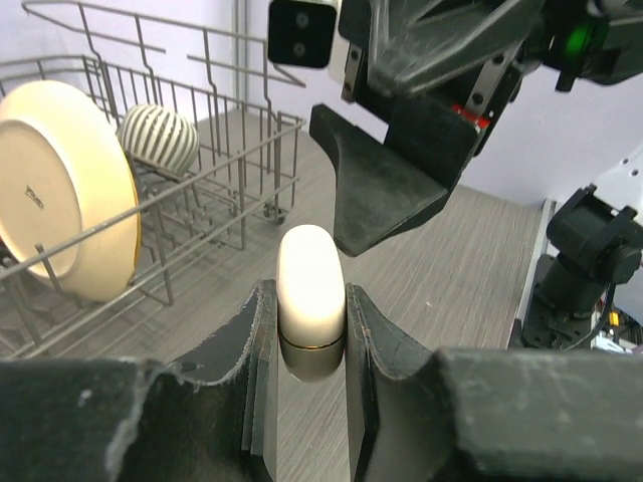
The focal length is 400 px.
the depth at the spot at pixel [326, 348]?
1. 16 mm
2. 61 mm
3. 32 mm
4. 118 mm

4.

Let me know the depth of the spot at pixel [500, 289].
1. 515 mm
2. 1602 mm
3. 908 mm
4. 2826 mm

1.

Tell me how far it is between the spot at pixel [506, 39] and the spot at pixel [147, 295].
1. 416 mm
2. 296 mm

1.

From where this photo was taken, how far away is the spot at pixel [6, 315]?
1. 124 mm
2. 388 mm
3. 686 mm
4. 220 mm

2.

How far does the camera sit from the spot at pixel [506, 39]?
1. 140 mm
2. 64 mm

1.

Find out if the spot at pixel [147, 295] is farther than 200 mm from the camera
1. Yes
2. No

1.

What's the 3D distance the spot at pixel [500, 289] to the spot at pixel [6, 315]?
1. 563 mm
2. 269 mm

1.

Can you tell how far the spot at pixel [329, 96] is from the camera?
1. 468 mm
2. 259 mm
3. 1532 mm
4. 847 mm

4.

